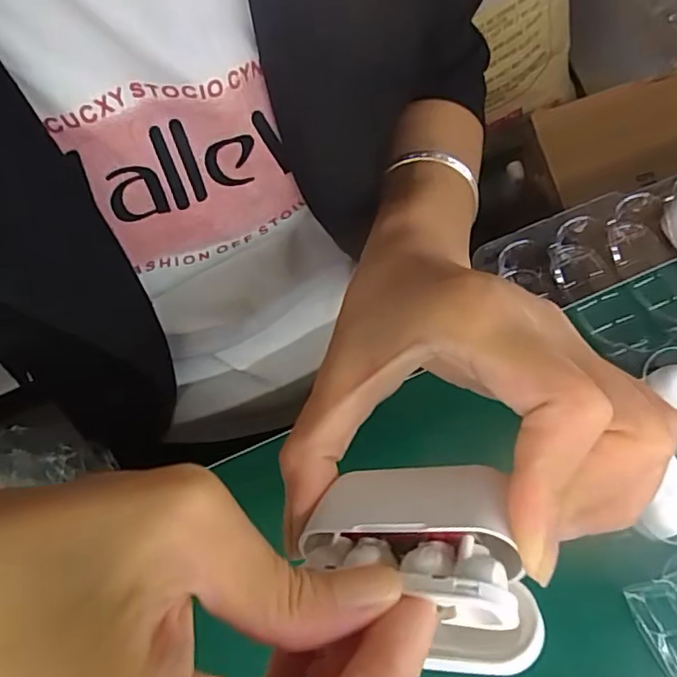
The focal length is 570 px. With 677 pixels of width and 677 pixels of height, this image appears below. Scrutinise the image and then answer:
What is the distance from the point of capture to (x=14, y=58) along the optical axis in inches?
7.26

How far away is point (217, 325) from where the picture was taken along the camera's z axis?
330 millimetres

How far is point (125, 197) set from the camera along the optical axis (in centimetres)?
23.9

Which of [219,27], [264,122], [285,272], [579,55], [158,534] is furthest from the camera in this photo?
[579,55]

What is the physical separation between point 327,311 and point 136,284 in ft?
0.470

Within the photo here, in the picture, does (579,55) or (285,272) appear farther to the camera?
(579,55)

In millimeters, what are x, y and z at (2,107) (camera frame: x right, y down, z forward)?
(-105, -72, 180)

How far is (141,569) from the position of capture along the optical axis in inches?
4.46

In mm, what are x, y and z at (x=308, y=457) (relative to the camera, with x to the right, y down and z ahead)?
(-9, 38, 177)

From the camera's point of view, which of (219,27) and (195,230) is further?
(195,230)

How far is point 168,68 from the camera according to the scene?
20.0 cm

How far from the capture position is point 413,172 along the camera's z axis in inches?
11.22

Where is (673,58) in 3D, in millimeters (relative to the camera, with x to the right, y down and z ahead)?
(415, -346, 708)

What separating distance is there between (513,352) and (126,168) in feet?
0.558

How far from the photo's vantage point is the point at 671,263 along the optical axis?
0.937ft

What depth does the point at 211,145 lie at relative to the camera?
24.1 centimetres

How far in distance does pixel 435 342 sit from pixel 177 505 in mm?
84

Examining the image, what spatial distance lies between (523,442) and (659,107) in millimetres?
736

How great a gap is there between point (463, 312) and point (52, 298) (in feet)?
0.487

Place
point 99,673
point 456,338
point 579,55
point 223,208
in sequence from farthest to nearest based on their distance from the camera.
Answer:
point 579,55 > point 223,208 > point 456,338 > point 99,673

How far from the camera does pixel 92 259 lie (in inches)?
8.87

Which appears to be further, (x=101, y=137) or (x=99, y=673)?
(x=101, y=137)

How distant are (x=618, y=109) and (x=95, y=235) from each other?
0.718 metres
